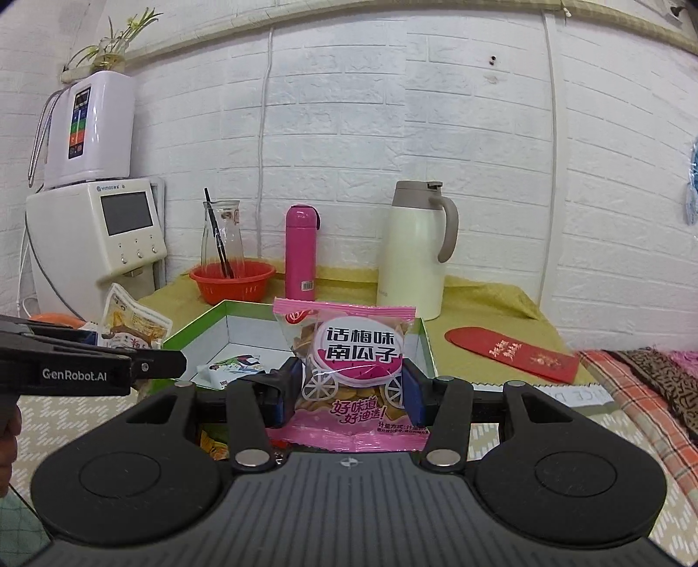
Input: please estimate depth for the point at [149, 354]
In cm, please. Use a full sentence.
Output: The point at [149, 354] appears at a camera distance of 15.1 cm.
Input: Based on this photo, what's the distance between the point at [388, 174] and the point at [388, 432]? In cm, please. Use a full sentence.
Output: The segment joining the point at [388, 174] and the point at [388, 432] has a length of 61.6 cm.
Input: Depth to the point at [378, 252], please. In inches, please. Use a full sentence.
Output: In camera coordinates, the point at [378, 252] has a depth of 27.8 in.
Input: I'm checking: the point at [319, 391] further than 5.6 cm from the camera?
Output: Yes
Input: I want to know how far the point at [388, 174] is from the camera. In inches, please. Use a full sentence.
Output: From the viewpoint of this photo, the point at [388, 174] is 26.0 in away.
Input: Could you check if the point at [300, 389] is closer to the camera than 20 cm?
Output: Yes
